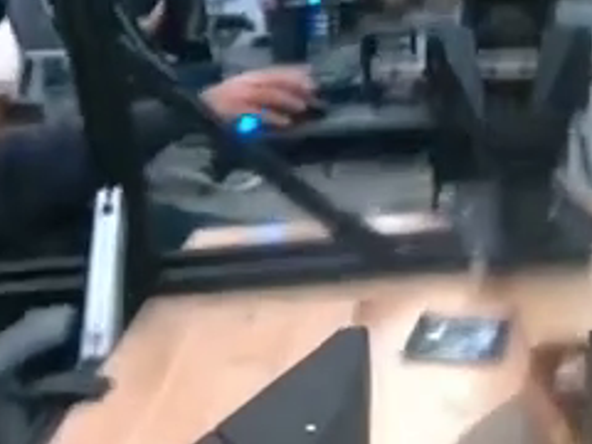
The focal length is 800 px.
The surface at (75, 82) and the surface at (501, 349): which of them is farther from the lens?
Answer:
surface at (75, 82)
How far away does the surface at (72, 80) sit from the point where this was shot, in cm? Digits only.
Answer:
71.5
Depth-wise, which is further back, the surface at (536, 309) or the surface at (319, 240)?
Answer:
surface at (319, 240)
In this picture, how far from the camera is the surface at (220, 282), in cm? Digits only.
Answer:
76.6
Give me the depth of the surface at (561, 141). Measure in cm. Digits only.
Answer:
67.9
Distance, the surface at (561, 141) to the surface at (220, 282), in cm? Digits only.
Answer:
33.6
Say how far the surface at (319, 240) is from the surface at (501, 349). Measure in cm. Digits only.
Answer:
26.7
